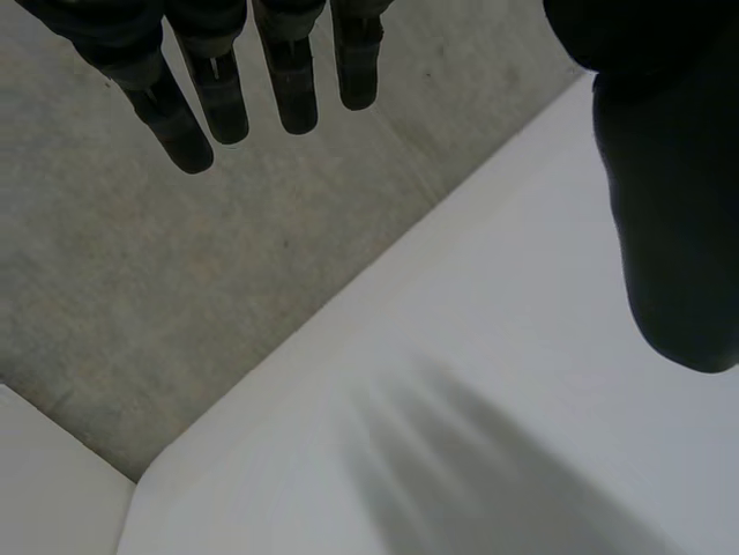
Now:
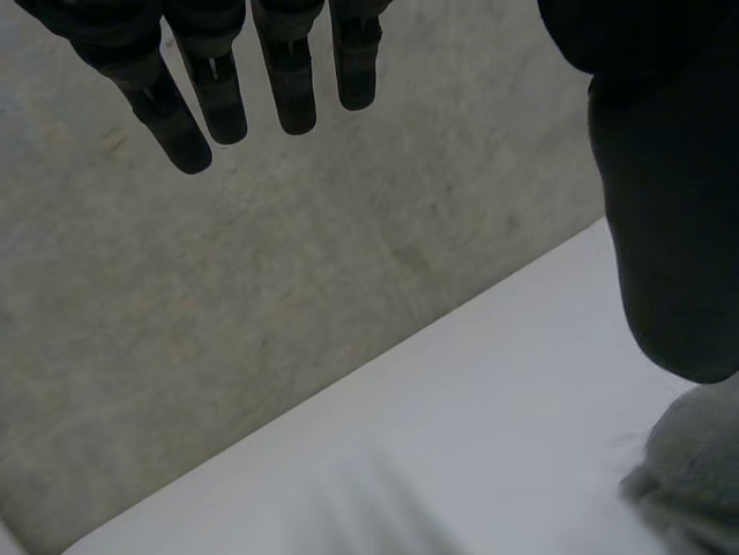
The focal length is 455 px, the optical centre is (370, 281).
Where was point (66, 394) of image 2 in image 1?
[110, 327]
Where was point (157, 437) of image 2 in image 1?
[206, 351]
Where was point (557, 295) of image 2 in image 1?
[571, 136]
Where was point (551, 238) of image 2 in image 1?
[554, 86]
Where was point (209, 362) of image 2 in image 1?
[237, 272]
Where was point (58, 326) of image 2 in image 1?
[83, 263]
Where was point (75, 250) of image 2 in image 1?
[77, 184]
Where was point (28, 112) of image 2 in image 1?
out of view
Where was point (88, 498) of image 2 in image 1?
[158, 416]
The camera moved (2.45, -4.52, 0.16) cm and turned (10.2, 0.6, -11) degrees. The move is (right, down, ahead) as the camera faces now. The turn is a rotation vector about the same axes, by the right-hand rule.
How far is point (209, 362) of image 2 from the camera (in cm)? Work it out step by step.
Same point in image 1: (237, 272)
Lens distortion: small
With the camera's turn undone = (237, 272) rotated by (-10.2, -0.6, 11) degrees = (227, 327)
Parallax in y = 327 - 362 = -35 px
Pixels from centre = 327 - 281 = 46 px
Depth = (focal length * move down - pixels from centre * move ahead) / parallax = (455 * (-4.52) - 46 * 0.16) / (-35) = (-2056.6 - 7.36) / (-35) = -2063.96 / (-35) = 59.0 cm
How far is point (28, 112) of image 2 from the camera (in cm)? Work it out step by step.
Same point in image 1: out of view, so can't triangulate
Depth: about 51.5 cm
